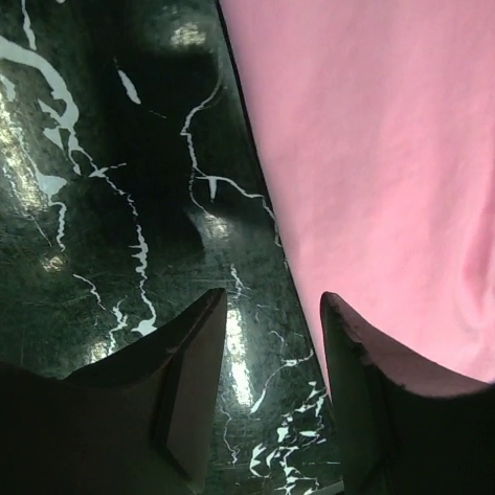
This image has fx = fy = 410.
**Question:** Do you know how far the fingertips are from the pink cloth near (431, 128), in millimeters?
**Answer:** 93 millimetres

